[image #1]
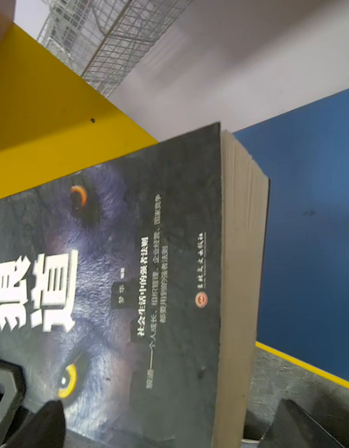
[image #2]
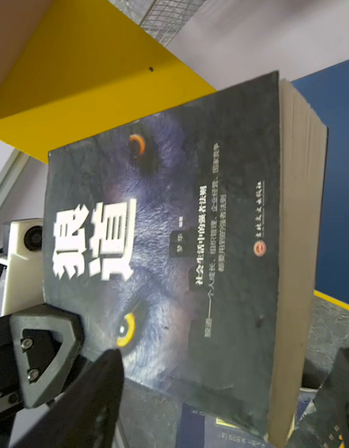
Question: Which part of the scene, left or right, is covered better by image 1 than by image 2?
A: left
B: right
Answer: B

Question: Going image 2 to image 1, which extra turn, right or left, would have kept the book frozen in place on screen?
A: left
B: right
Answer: A

